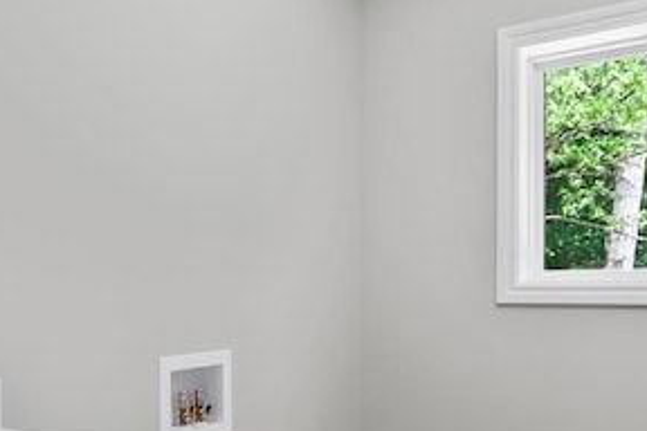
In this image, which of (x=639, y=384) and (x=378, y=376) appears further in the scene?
(x=378, y=376)

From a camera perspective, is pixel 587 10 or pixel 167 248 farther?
pixel 587 10

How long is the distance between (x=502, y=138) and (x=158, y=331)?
1.33 meters

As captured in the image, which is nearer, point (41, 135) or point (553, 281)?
point (41, 135)

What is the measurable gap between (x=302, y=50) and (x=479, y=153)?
2.27 feet

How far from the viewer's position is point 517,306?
233cm

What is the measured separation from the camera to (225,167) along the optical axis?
2039 mm

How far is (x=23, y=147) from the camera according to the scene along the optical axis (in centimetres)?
149

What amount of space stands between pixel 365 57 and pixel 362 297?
2.96 ft

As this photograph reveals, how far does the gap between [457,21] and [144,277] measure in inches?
57.7

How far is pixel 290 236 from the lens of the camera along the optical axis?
2.29 meters

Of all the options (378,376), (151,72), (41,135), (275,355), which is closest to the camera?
(41,135)

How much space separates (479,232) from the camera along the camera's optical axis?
244cm

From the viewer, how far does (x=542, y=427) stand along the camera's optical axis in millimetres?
2237

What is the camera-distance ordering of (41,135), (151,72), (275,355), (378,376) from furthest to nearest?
(378,376) > (275,355) > (151,72) > (41,135)

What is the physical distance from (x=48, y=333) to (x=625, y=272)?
1.75m

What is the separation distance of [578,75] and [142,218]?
1.56 meters

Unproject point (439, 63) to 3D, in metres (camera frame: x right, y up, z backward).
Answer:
(0.40, 0.52, -2.58)

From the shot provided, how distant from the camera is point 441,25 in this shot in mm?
2593

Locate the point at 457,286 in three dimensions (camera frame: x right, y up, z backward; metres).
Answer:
(0.46, -0.25, -2.46)

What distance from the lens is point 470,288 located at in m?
2.43

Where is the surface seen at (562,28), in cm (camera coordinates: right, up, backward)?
(76, 58, -236)

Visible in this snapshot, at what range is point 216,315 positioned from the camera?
77.1 inches
